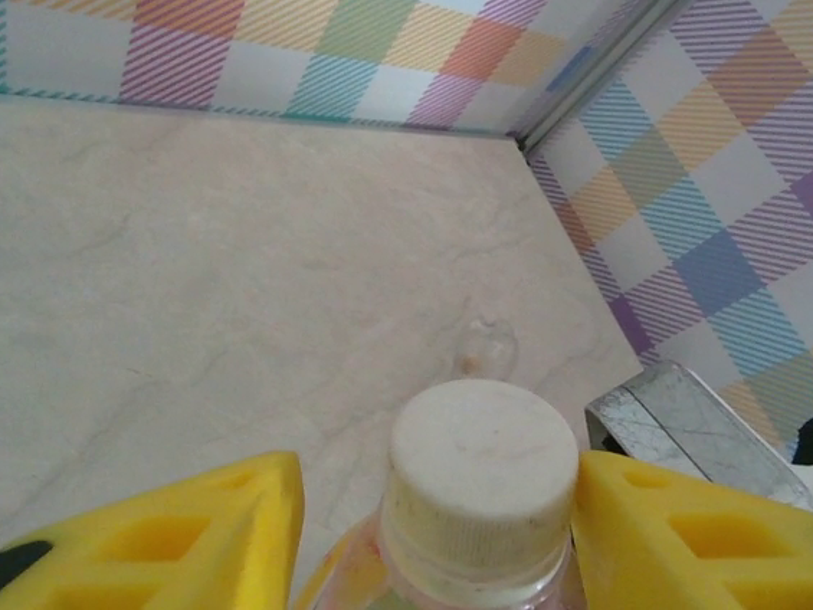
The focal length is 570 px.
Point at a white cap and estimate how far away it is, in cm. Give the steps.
Location: (484, 455)
Edge pixels: (389, 482), (570, 506)
Span in pixels = sqrt((570 - 389)**2 + (506 - 482)**2) = 183 px
Physical span ~ 2.6 cm
Distance = focal length * physical span / span in pixels = 570 * 2.6 / 183 = 8.1 cm
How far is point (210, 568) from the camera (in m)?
0.058
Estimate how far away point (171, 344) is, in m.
0.436
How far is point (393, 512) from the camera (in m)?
0.084
